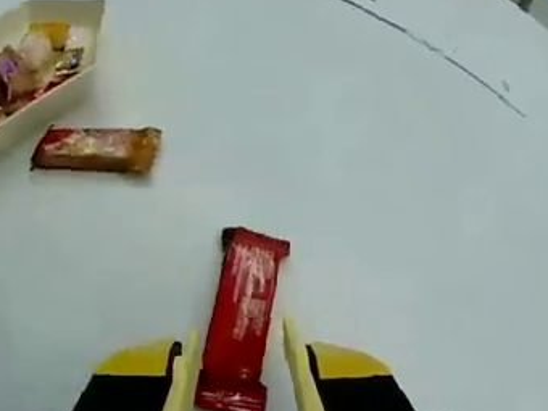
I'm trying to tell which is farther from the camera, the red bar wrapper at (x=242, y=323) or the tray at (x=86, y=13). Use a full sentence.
Checking the red bar wrapper at (x=242, y=323) against the tray at (x=86, y=13), the farther from the camera turns out to be the tray.
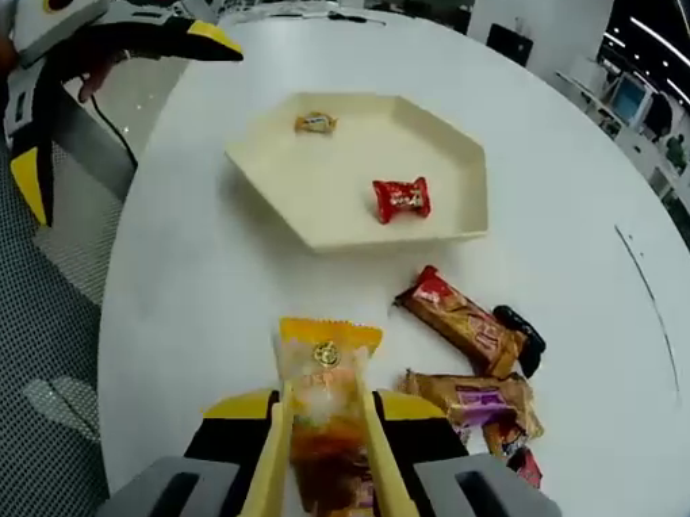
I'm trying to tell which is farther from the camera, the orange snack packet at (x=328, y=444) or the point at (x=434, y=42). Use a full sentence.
Checking the orange snack packet at (x=328, y=444) against the point at (x=434, y=42), the farther from the camera turns out to be the point at (x=434, y=42).
